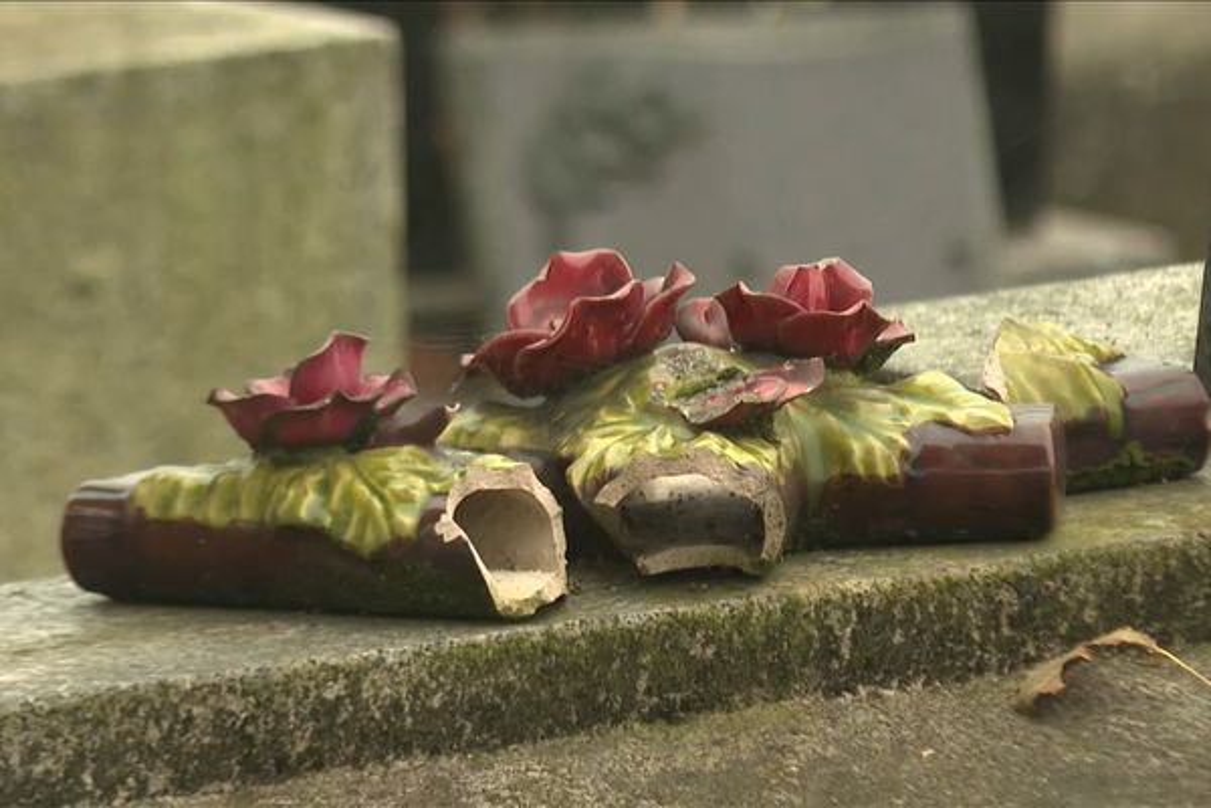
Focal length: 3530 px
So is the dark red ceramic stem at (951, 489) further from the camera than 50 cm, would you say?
Yes.

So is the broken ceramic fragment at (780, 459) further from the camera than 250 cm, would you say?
No.

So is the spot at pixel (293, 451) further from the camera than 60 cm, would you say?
Yes.

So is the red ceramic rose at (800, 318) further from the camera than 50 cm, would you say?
Yes.

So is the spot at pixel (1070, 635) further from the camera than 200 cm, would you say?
No.

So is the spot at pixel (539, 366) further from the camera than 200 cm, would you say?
No.

